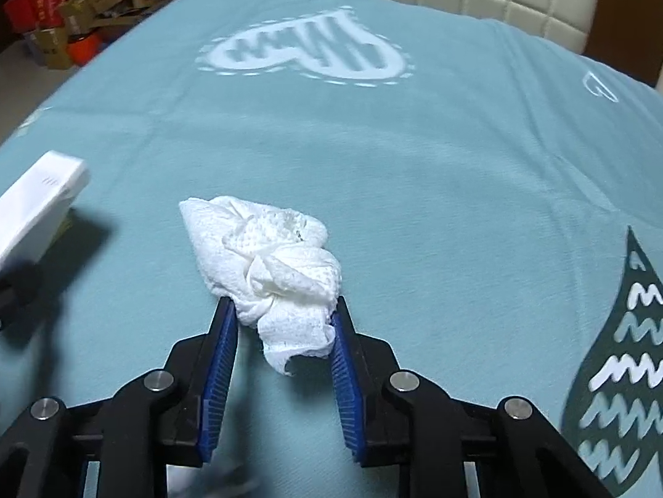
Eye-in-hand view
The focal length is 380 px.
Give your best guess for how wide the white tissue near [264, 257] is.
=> 3.9 centimetres
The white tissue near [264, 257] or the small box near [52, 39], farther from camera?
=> The small box, it's more distant.
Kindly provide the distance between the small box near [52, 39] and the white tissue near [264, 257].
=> Approximately 245.9 centimetres.
